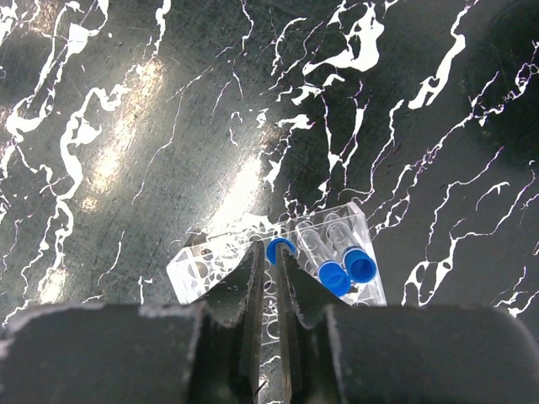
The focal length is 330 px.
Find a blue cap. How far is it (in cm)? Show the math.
Position in the image: (333, 278)
Edge pixels: (321, 265), (348, 291)
Size in the image = √((348 - 321)² + (291 - 265)²) = 37 px
Real size ≈ 1.8 cm
Distance = focal length × real size / size in the image = 330 × 1.8 / 37 = 16.1 cm
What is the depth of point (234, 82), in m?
0.219
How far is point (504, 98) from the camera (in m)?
0.213
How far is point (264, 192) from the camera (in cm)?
23.6
